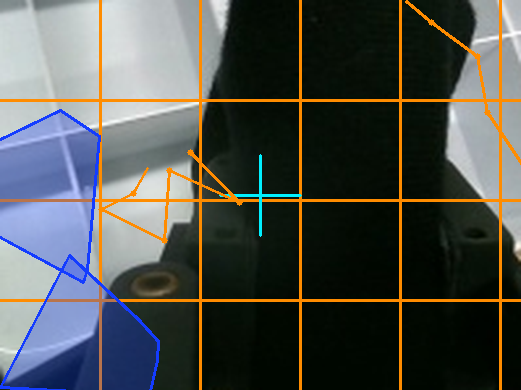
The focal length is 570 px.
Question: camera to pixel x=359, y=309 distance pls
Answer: 7.6 cm

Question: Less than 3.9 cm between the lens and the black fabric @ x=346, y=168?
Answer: no

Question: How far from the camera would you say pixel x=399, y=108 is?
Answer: 7.1 cm

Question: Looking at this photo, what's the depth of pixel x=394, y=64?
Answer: 6.9 cm

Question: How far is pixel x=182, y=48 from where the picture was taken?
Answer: 25.2 cm

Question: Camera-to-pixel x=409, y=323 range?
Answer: 7.6 cm

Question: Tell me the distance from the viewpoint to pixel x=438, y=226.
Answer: 7.6 cm

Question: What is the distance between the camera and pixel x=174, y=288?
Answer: 7.1 cm

